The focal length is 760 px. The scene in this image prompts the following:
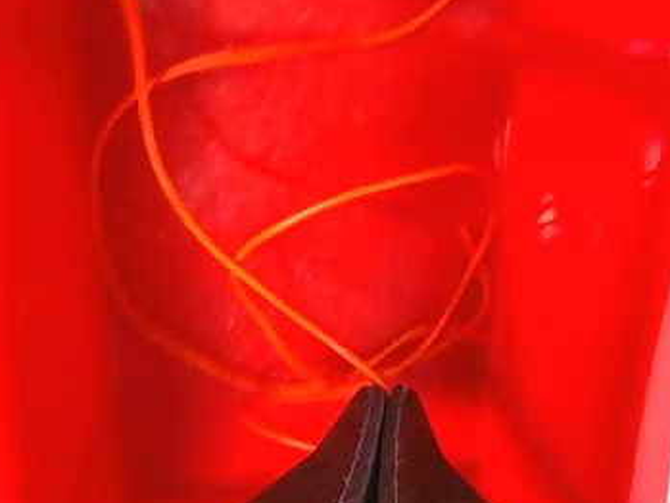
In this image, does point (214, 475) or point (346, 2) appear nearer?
point (346, 2)

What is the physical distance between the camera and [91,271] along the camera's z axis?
17.6cm

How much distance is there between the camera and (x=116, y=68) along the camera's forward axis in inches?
6.78

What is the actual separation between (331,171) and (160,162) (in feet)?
0.128

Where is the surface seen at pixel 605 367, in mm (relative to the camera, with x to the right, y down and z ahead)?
(52, 22, 139)

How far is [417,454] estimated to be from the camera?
0.104 metres

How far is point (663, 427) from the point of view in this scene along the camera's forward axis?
0.414 feet

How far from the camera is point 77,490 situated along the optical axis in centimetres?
15.7

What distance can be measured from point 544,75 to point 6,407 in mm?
125

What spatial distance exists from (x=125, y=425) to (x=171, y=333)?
0.029m

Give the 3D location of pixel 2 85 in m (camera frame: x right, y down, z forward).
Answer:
(-0.050, -0.025, 0.122)

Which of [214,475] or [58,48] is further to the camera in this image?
[214,475]

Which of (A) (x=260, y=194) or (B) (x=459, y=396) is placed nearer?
(A) (x=260, y=194)

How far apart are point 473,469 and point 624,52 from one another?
0.127 metres

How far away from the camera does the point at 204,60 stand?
0.568ft

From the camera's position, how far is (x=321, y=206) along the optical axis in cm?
18.6

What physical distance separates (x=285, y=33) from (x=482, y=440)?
0.391 ft

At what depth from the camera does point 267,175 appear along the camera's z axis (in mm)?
182

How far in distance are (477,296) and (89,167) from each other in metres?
0.099

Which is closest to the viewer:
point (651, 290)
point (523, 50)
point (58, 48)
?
point (651, 290)

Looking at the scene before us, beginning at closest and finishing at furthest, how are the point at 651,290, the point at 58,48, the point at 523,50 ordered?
the point at 651,290 < the point at 58,48 < the point at 523,50

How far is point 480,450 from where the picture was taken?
0.683 ft

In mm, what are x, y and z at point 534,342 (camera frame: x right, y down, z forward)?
(47, 21, 173)
